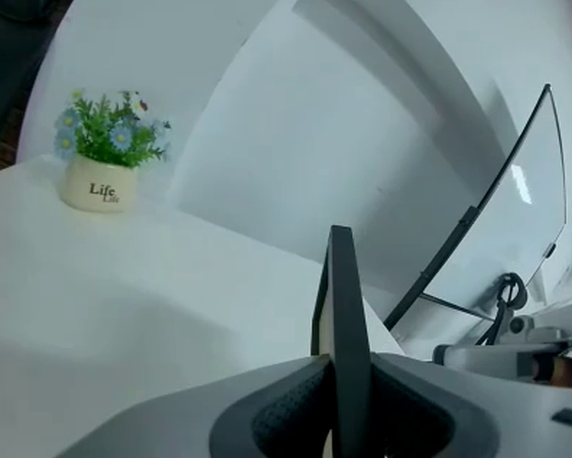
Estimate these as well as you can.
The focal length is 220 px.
[request] Nearer to camera: the spot at (x=425, y=405), or the spot at (x=422, y=205)?
[reply] spot at (x=425, y=405)
[request] How far back from the lens is the spot at (x=250, y=88)? Measure in mm. Leave out the unit.
[reply] 546
[request] Compute the depth of the spot at (x=311, y=389) in camera coordinates. Measure in mm. Leave out the unit.
[reply] 78
[request] does the camera sit more than 640 millimeters from the spot at (x=546, y=268)
(yes/no)
[reply] yes
[request] Can you tell how far the spot at (x=175, y=184) is from the camera? Measure in mm. Leave out the unit.
[reply] 574
[request] In three-dimensional space, how far apart are the spot at (x=422, y=205) and the spot at (x=546, y=268)? Measure in mm. Leave out the unit.
[reply] 2411
